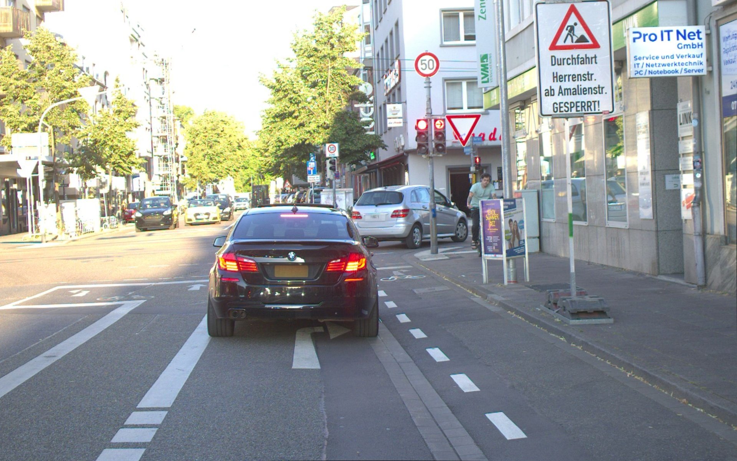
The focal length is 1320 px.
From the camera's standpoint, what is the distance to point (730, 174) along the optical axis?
16.0 m

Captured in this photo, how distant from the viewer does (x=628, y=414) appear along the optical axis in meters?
8.84

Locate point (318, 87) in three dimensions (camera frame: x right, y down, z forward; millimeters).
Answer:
(-2305, -6613, 63451)

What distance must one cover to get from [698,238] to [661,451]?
33.7 ft

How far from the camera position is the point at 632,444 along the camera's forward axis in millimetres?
7921

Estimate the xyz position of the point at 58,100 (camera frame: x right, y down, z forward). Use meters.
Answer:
(-13.62, -5.50, 58.24)

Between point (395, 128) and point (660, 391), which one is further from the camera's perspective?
point (395, 128)

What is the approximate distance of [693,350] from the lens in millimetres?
11391

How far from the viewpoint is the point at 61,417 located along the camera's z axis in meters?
9.54

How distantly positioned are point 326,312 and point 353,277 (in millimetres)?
469

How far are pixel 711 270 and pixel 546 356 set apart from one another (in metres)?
5.20

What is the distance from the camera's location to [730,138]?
1598cm

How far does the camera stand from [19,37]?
6795cm

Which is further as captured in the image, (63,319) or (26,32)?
(26,32)

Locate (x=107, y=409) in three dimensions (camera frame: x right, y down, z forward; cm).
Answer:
(-191, 135, 974)

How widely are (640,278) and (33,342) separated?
9.25 m

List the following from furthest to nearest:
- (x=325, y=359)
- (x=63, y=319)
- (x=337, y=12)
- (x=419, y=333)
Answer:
(x=337, y=12)
(x=63, y=319)
(x=419, y=333)
(x=325, y=359)

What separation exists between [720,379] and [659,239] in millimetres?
9759

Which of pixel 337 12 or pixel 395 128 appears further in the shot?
pixel 395 128

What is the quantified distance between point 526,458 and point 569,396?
82.6 inches

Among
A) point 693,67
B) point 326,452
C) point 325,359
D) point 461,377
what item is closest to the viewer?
point 326,452

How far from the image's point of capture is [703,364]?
34.4 ft

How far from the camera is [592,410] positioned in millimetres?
9059
